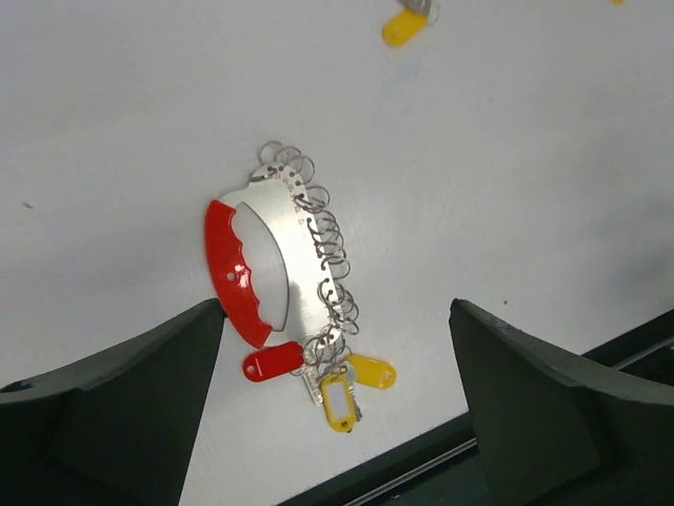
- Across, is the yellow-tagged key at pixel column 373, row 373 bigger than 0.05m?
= no
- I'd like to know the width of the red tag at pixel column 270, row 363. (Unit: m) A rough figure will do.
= 0.02
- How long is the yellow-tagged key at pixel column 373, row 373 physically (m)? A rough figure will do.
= 0.04
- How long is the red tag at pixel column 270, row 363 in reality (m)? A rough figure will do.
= 0.05
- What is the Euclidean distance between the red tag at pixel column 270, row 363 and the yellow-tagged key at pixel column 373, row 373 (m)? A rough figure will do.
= 0.09
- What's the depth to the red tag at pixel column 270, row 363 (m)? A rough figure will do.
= 0.32
